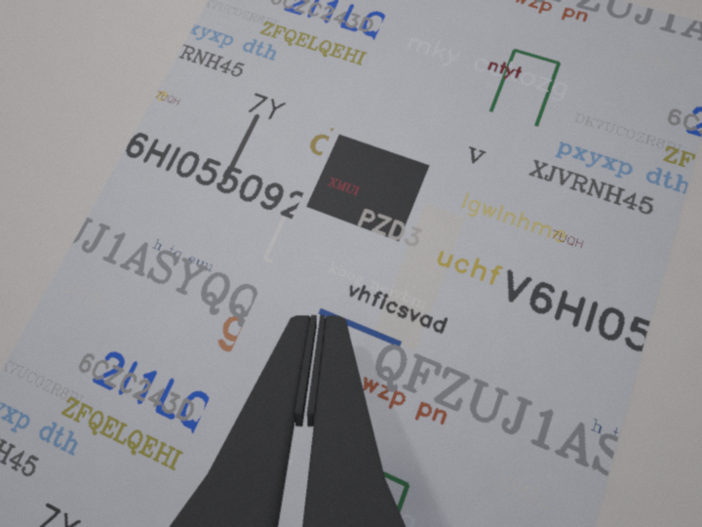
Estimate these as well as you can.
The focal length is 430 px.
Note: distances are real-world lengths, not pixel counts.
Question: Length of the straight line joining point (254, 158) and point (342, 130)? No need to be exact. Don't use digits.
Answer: Four centimetres.

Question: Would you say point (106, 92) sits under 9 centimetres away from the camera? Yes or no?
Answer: No.

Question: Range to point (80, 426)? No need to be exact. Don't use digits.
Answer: Fifteen centimetres.

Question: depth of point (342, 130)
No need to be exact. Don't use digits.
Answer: Seventeen centimetres.

